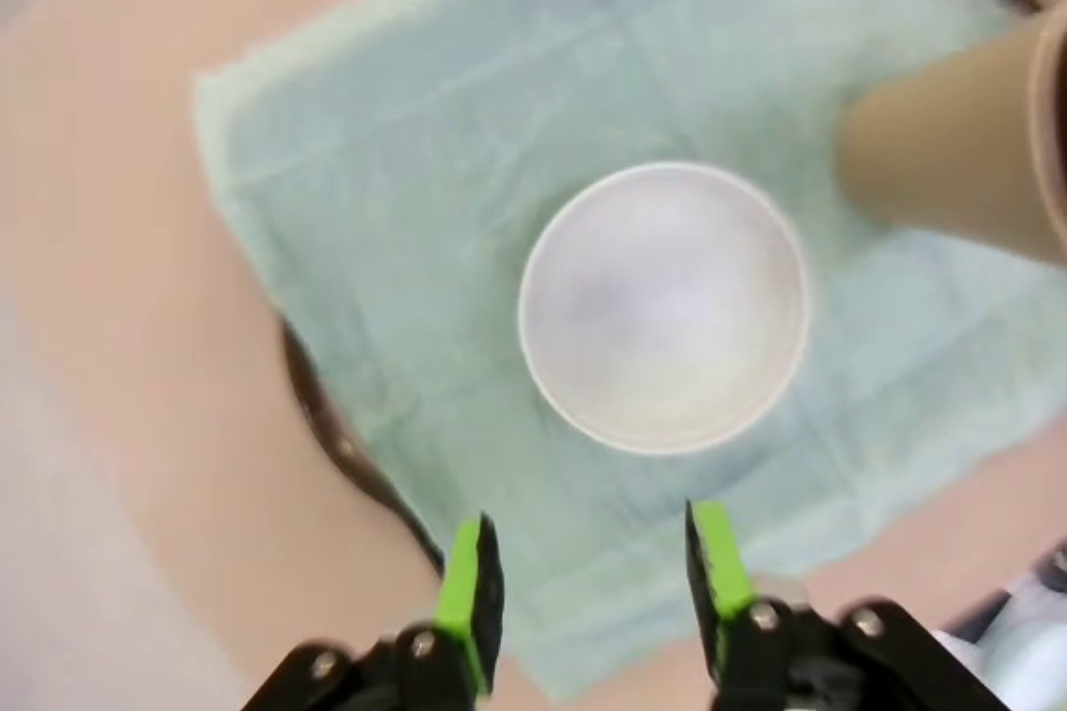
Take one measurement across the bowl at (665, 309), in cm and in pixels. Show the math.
True size ≈ 12.7 cm
Opposite edges: (664, 162), (664, 456)
Size in the image = 456 - 162 = 294 px
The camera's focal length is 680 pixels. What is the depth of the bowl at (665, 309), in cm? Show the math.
Depth = focal length × true size / size in the image = 680 × 12.7 / 294 = 29.4 cm
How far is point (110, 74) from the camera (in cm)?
26.8
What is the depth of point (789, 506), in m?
0.329
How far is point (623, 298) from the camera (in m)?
0.295
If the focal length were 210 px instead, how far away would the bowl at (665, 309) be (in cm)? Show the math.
Depth = focal length × true size / size in the image = 210 × 12.7 / 294 = 9.1 cm
